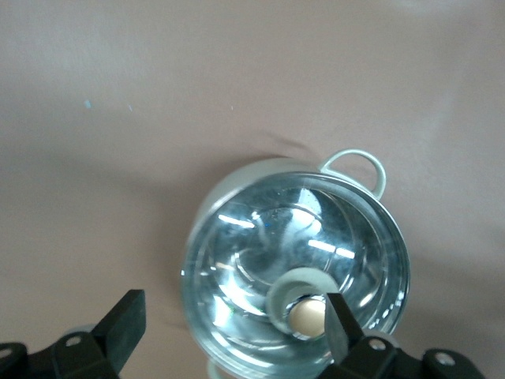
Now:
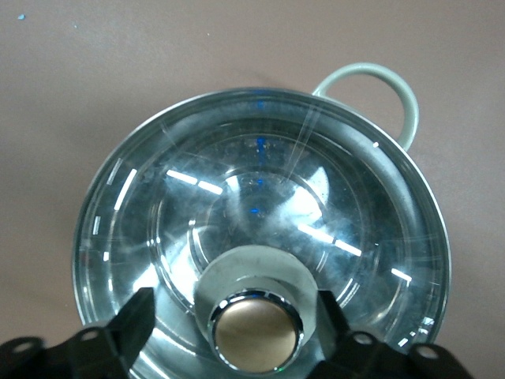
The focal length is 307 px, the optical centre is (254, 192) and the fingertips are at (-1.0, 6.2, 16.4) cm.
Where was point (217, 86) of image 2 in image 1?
[241, 144]
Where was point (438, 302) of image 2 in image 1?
[405, 283]
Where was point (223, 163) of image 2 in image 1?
[253, 206]
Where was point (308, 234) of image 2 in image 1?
[317, 247]
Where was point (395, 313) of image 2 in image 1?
[380, 295]
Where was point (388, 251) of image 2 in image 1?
[371, 252]
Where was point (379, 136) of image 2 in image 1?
[363, 194]
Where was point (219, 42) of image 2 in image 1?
[240, 112]
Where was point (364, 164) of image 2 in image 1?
[352, 205]
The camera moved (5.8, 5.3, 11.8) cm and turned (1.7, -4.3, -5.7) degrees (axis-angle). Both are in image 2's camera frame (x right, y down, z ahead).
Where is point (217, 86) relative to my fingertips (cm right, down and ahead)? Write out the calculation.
In image 1: (241, 144)
Lens distortion: small
Without the rotation = (241, 144) rotated by (-1.7, 4.3, 5.7) degrees = (268, 153)
Disparity in y = 153 - 86 = 67 px
Pixels from centre = 153 - 192 = -39 px
Depth = (focal length * move down - pixels from centre * move ahead) / disparity = (307 * 5.3 - (-39) * 11.8) / 67 = (1627.1 - (-460.2)) / 67 = 2087.3 / 67 = 31.2 cm
Right of the camera = (x - centre x) * depth / focal length = (217 - 254) * 31.2 / 307 = -3.8 cm
Down from the camera = (y - centre y) * depth / focal length = (86 - 192) * 31.2 / 307 = -10.8 cm
Offset = (right, down, depth) - fingertips = (-3.8, -10.8, 31.2) - (-1.0, 6.2, 16.4) = (-2.8, -17.0, 14.8) cm
Between the fingers? no
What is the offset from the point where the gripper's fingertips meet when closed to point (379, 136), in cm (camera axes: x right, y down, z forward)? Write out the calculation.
In image 1: (363, 194)
Lens distortion: small
Without the rotation = (363, 194) rotated by (-1.7, 4.3, 5.7) degrees = (389, 216)
Disparity in y = 216 - 136 = 80 px
Pixels from centre = 216 - 192 = 24 px
Depth = (focal length * move down - pixels from centre * move ahead) / disparity = (307 * 5.3 - 24 * 11.8) / 80 = (1627.1 - 283.2) / 80 = 1343.9 / 80 = 16.8 cm
Right of the camera = (x - centre x) * depth / focal length = (379 - 254) * 16.8 / 307 = 6.8 cm
Down from the camera = (y - centre y) * depth / focal length = (136 - 192) * 16.8 / 307 = -3.1 cm
Offset = (right, down, depth) - fingertips = (6.8, -3.1, 16.8) - (-1.0, 6.2, 16.4) = (7.8, -9.3, 0.4) cm
Between the fingers? no
